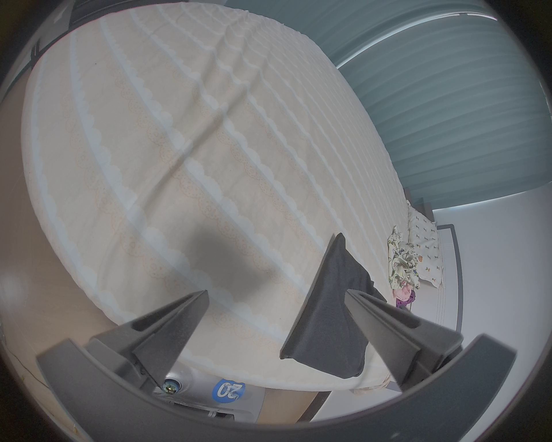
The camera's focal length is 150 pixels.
**Question:** Estimate the camera's range to the surface at x=253, y=104. Use cm.
**Answer:** 20.4

**Question:** How far back from the lens is the surface at x=290, y=85, in cm?
**Answer:** 28.1

**Question:** Distance from camera to the surface at x=317, y=170 minus distance to the surface at x=153, y=156: what is it, in cm?
**Answer:** 15.9

**Question:** Looking at this photo, what's the depth of the surface at x=346, y=93, in cm?
**Answer:** 59.4

**Question:** Who is nearer to the camera, the surface at x=385, y=139 or the surface at x=289, y=241?
**Answer:** surface at x=289, y=241

